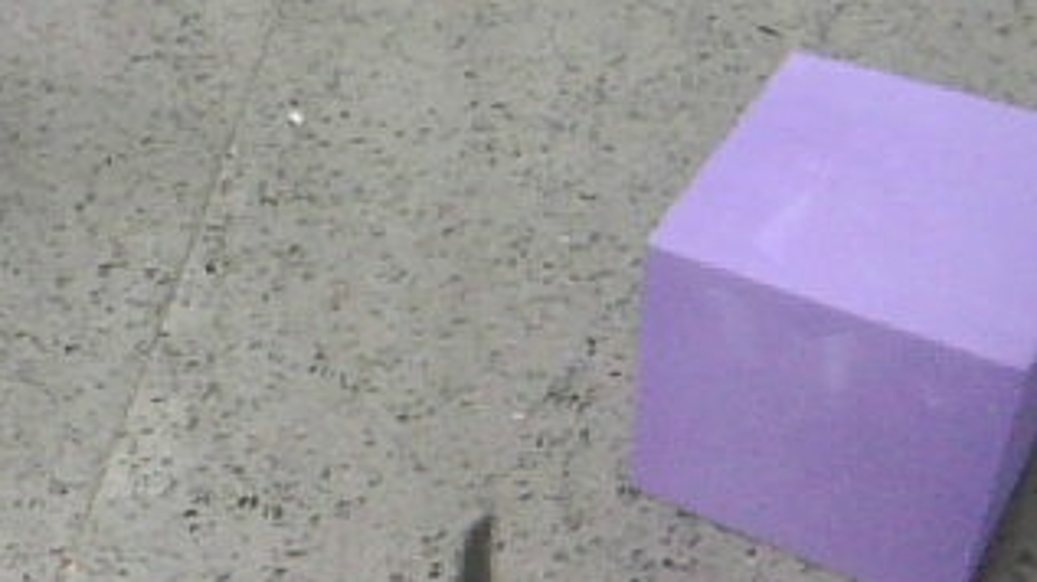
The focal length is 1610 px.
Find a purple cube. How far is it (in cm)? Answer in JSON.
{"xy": [875, 266], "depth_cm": 24.4}
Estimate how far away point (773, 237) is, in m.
0.250
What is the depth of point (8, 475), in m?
0.303
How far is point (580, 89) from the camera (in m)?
0.382
